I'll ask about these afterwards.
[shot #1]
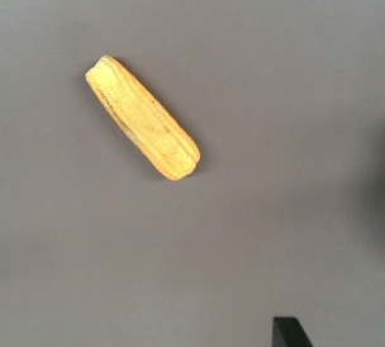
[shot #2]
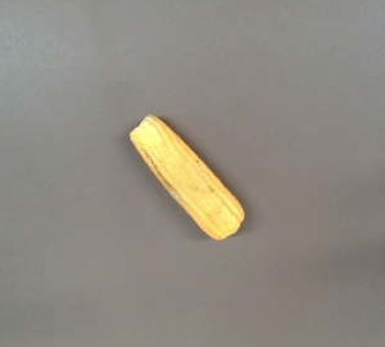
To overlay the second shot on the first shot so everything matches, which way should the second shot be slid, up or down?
up

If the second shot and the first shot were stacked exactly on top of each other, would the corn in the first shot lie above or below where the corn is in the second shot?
above

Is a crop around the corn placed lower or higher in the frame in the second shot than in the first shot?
lower

